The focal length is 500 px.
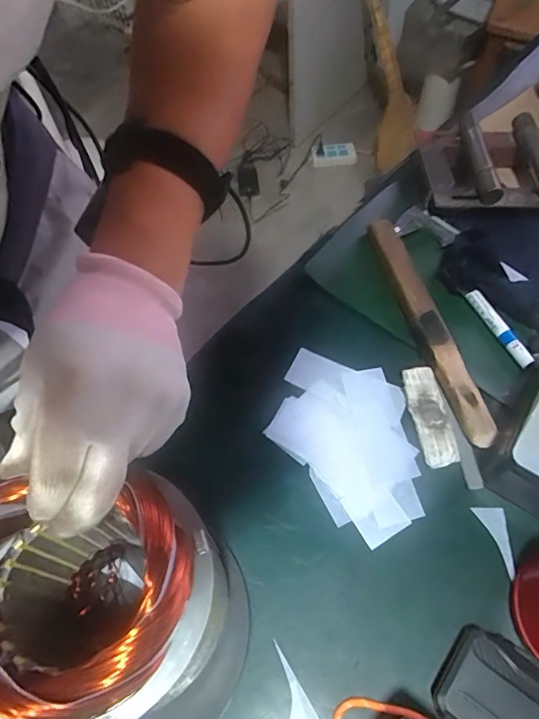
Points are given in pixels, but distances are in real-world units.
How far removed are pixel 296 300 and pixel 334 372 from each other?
0.10m

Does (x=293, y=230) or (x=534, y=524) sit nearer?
(x=534, y=524)

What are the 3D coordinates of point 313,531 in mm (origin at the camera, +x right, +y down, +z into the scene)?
(39, 153, 427)

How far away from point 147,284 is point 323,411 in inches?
9.42

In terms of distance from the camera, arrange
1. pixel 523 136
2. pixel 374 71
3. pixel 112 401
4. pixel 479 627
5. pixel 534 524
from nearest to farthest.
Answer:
pixel 112 401 → pixel 479 627 → pixel 534 524 → pixel 523 136 → pixel 374 71

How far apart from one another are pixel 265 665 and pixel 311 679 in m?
0.04

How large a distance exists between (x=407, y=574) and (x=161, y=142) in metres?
0.38

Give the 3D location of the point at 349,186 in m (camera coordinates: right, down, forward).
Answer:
(0.273, -0.575, 1.707)

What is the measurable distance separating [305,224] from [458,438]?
1.26 meters

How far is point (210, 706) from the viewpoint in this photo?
1.149 ft

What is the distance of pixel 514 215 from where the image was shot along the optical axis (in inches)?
22.05

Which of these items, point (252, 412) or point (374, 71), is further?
point (374, 71)

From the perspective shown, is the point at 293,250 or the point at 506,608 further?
the point at 293,250

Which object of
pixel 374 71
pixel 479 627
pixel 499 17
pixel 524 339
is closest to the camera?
pixel 479 627

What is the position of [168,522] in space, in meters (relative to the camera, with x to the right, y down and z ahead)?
(-0.055, 0.089, 0.267)

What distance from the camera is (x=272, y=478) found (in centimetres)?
44.8

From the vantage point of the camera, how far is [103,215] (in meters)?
0.30

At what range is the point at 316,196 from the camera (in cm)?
169.5

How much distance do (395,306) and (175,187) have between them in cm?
29.7

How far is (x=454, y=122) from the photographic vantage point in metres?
0.67

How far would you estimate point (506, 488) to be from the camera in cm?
43.6

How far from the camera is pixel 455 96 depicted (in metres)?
1.60

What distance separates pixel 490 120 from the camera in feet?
2.45
